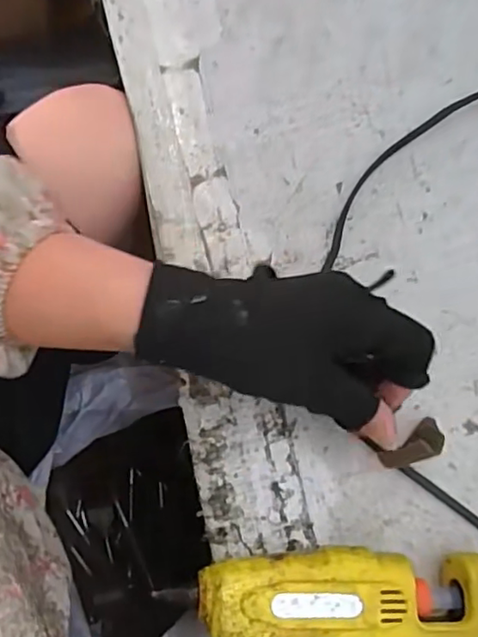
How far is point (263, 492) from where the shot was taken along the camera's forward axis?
322 mm

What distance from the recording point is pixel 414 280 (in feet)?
1.215

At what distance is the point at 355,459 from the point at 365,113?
21.9 cm

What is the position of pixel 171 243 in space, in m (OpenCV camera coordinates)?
(-0.041, -0.043, 0.365)

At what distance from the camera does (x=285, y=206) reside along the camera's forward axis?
380 millimetres

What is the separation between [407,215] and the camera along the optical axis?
0.383 metres

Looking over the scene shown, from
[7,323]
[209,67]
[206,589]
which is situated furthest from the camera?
[209,67]

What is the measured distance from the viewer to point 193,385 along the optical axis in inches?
13.25

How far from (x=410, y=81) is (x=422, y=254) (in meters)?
0.117

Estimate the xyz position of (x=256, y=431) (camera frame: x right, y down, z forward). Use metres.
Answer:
(0.010, 0.064, 0.333)

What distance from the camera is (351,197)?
0.385m

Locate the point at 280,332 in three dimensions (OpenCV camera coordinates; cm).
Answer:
(1.9, 0.7, 27.7)

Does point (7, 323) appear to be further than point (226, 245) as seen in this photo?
No

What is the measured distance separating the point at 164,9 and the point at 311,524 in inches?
13.12

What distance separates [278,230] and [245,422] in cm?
12.0

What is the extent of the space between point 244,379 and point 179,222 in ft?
0.405

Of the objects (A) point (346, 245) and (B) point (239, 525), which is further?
(A) point (346, 245)

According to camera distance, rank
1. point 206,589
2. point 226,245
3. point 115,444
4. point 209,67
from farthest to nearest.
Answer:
point 115,444 → point 209,67 → point 226,245 → point 206,589

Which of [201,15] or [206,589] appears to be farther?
[201,15]

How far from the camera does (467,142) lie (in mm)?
398

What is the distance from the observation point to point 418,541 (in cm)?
32.3

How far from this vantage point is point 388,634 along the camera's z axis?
0.273m

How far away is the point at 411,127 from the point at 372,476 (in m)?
0.221
